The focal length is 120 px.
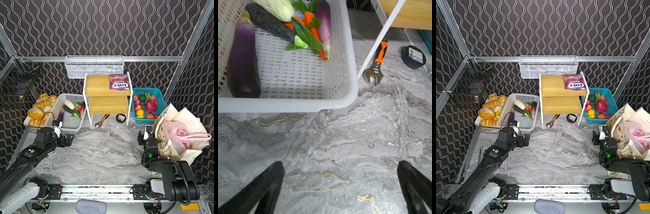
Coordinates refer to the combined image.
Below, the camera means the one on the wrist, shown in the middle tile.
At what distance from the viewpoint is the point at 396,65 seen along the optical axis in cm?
35.9

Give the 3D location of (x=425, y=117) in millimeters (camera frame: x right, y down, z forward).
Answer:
(288, 27, 306)

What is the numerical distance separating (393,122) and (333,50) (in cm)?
22.3

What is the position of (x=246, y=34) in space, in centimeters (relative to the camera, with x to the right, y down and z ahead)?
(-16.1, -14.2, 26.6)

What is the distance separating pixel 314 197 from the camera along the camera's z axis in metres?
0.220

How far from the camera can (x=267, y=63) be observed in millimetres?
291

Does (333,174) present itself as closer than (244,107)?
No

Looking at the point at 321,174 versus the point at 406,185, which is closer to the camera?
the point at 406,185

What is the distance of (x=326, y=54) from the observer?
281mm

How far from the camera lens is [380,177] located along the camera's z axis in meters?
0.241

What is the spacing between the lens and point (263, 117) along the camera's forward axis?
0.257 m

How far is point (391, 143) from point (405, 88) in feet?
0.565

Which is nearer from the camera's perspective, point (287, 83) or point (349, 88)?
point (349, 88)

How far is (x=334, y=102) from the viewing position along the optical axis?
172mm

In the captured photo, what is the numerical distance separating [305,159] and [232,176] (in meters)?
0.113

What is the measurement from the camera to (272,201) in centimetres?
9.2

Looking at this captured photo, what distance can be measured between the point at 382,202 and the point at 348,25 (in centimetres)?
33.2

